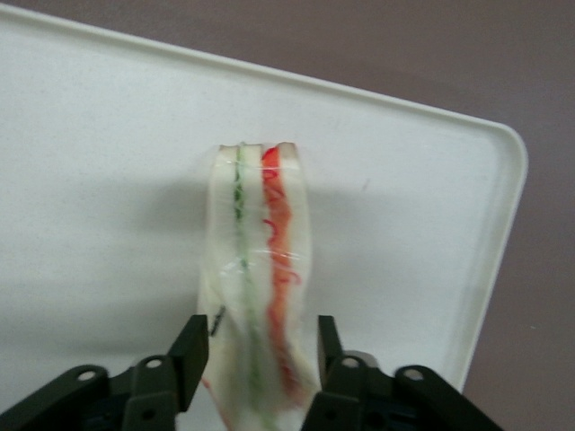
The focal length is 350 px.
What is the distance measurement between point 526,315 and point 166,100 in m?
0.330

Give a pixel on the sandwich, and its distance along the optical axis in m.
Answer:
(261, 233), 0.177 m

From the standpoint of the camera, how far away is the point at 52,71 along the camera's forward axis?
0.176 metres

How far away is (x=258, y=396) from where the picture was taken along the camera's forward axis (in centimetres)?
17.2

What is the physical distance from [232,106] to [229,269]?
95 mm

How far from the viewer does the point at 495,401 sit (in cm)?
31.3

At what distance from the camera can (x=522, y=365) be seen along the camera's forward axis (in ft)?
1.024

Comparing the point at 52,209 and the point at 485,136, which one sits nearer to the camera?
the point at 52,209

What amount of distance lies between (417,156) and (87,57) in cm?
20.5

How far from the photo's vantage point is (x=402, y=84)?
226 mm

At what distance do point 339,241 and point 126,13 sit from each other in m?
0.180

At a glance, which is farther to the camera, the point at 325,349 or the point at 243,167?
the point at 243,167

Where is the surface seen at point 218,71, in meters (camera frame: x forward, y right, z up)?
(0.196, -0.040, 0.084)

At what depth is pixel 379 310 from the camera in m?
0.258

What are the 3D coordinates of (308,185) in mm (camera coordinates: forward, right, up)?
(222, 12, 22)

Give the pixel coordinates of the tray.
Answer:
(109, 179)

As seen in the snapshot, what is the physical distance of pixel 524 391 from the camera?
32.0 centimetres

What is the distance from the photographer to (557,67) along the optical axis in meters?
0.253

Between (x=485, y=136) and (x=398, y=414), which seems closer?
(x=398, y=414)
